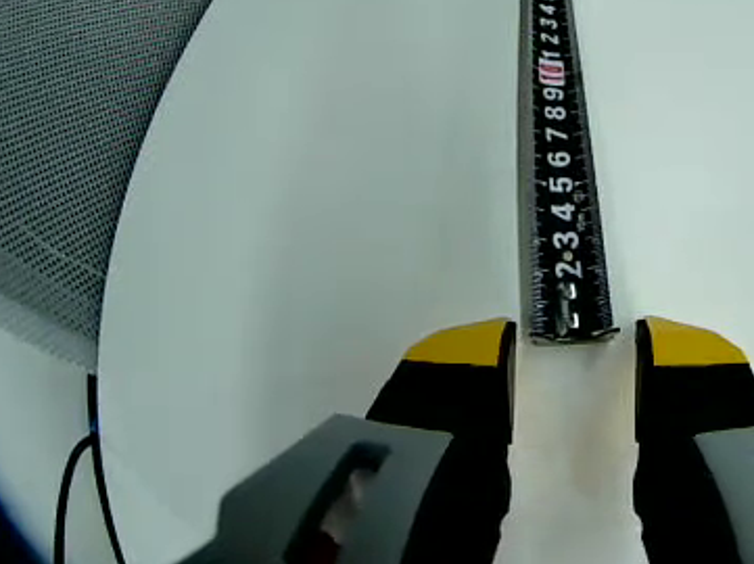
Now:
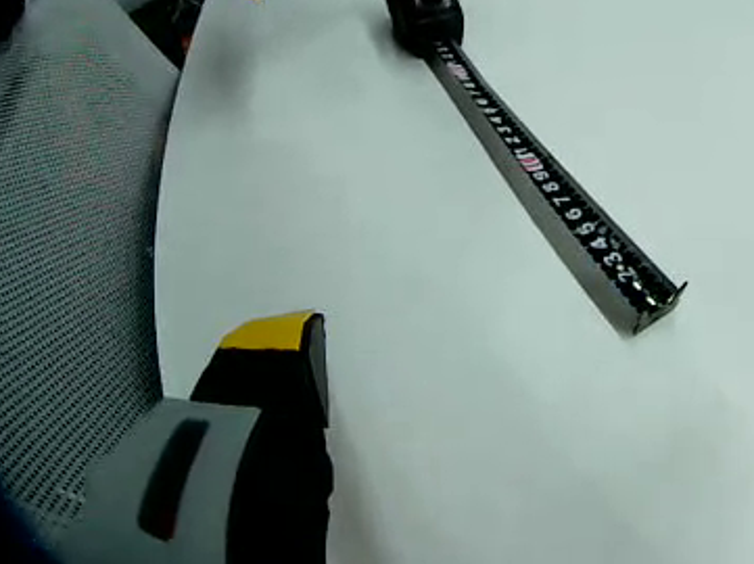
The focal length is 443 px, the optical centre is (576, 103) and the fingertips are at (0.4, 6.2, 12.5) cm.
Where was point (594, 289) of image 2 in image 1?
[530, 264]
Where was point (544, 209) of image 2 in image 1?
[528, 139]
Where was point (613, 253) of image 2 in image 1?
[570, 233]
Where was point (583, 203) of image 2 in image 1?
[579, 151]
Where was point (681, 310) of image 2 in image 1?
[616, 345]
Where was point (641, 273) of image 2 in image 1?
[587, 278]
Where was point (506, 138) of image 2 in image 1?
[542, 34]
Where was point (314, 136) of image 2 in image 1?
out of view
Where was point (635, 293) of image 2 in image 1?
[561, 301]
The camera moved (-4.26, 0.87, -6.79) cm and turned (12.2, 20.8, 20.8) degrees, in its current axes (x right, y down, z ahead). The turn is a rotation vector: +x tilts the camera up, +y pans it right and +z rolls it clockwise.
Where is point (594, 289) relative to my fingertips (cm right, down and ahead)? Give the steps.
Match in image 1: (530, 264)
Lens distortion: small
Corrected for the turn = (530, 264) rotated by (-12.2, -20.8, -20.8) degrees = (437, 442)
Parallax in x = 437 - 594 = -157 px
Pixels from centre = 437 - 576 = -139 px
Depth = (focal length * move right - pixels from centre * move ahead) / parallax = (443 * (-4.26) - (-139) * (-6.79)) / (-157) = (-1887.18 - 943.81) / (-157) = -2830.99 / (-157) = 18.0 cm
Right of the camera: about 0.8 cm
Down from the camera: about 8.0 cm
Offset = (right, down, depth) - fingertips = (0.8, 8.0, 18.0) - (0.4, 6.2, 12.5) = (0.4, 1.8, 5.5) cm
Would closing now pinch that exact spot? no
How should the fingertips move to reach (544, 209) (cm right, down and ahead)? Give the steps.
Match in image 1: (528, 139)
Lens distortion: small
Corrected for the turn = (528, 139) rotated by (-12.2, -20.8, -20.8) degrees = (385, 295)
Parallax in x = 385 - 544 = -159 px
Pixels from centre = 385 - 576 = -191 px
Depth = (focal length * move right - pixels from centre * move ahead) / parallax = (443 * (-4.26) - (-191) * (-6.79)) / (-159) = (-1887.18 - 1296.89) / (-159) = -3184.07 / (-159) = 20.0 cm
Right of the camera = (x - centre x) * depth / focal length = (544 - 576) * 20.0 / 443 = -1.4 cm
Down from the camera = (y - centre y) * depth / focal length = (209 - 103) * 20.0 / 443 = 4.8 cm
Offset = (right, down, depth) - fingertips = (-1.4, 4.8, 20.0) - (0.4, 6.2, 12.5) = (-1.8, -1.4, 7.5) cm
Would closing now pinch that exact spot? no
